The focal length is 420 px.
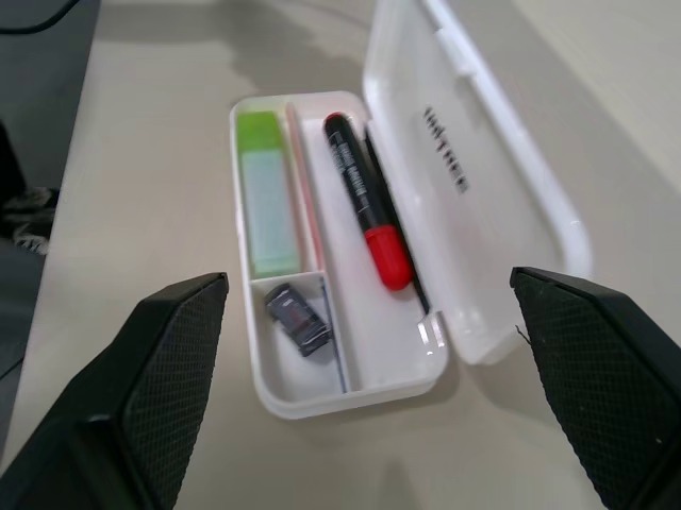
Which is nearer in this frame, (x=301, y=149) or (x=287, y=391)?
(x=287, y=391)

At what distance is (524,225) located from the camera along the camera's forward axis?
0.143 m

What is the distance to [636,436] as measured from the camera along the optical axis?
0.062 meters

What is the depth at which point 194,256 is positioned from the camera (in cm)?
22.3

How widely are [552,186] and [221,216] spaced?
0.173 m

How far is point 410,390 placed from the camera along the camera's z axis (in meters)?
0.176

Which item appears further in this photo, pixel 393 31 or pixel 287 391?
pixel 393 31

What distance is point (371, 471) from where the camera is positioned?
0.529ft

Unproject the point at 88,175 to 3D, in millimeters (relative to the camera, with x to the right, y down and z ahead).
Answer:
(-149, -49, 253)

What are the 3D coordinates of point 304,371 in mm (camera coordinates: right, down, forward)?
(-13, 51, 185)

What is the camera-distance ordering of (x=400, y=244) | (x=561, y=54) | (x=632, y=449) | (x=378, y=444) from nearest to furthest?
(x=632, y=449)
(x=378, y=444)
(x=400, y=244)
(x=561, y=54)

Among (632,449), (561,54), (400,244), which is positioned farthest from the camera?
(561,54)

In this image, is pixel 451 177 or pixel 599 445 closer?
pixel 599 445

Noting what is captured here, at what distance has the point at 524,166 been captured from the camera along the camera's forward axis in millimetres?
134

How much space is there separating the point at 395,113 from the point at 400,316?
4.85 inches

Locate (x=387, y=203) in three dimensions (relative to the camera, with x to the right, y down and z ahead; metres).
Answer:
(0.029, -0.029, 0.230)

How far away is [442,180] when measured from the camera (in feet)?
0.658

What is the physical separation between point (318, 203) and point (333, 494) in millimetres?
146

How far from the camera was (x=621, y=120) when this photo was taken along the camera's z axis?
0.989 ft

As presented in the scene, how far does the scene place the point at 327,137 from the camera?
262 mm

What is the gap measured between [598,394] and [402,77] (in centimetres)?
20.4

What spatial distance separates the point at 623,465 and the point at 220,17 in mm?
397

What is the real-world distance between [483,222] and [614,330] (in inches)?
4.21
